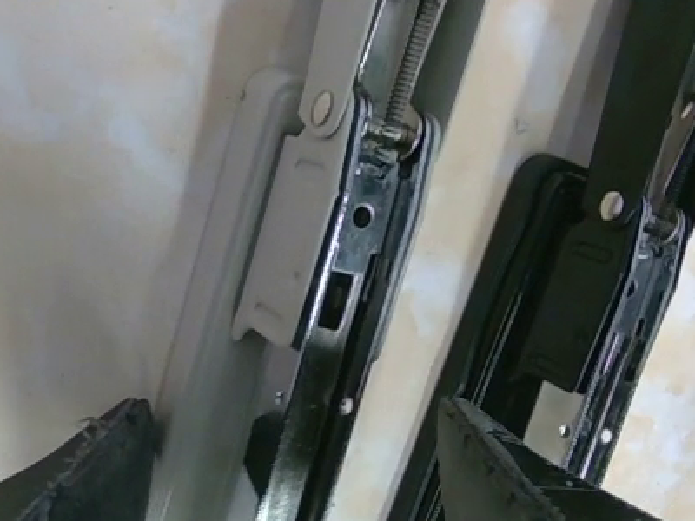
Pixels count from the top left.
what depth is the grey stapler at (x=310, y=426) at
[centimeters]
13

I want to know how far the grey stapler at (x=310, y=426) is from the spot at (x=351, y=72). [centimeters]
6

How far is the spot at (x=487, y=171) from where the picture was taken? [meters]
0.18

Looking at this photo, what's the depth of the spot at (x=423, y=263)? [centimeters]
18

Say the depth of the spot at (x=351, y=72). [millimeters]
128

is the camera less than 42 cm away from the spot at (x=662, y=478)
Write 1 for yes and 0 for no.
1

